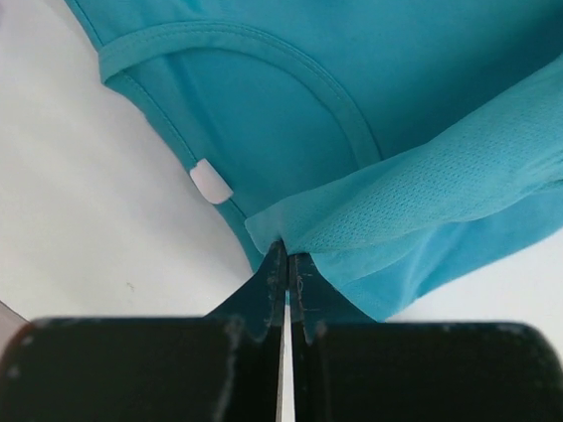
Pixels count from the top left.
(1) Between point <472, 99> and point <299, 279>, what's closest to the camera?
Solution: point <299, 279>
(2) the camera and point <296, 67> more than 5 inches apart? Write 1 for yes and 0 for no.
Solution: 1
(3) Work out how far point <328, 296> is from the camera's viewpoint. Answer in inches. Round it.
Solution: around 4 inches
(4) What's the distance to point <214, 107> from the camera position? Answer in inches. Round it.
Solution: around 9 inches
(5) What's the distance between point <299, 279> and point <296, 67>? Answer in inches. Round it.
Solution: around 5 inches
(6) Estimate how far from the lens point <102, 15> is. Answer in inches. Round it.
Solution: around 8 inches
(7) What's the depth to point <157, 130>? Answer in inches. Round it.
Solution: around 9 inches
